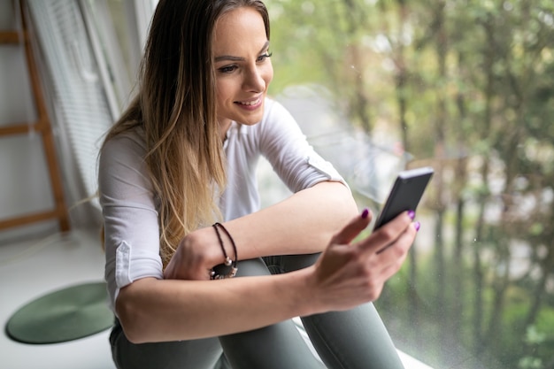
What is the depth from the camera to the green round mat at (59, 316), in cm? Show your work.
Edges: (5, 329), (109, 303)
Real span across the view ≈ 34.7 cm
Apparent span = √((109 - 5)² + (329 - 303)²) = 107 px
Focal length ≈ 560 px
Depth = focal length × real span / apparent span = 560 × 34.7 / 107 = 181.6 cm
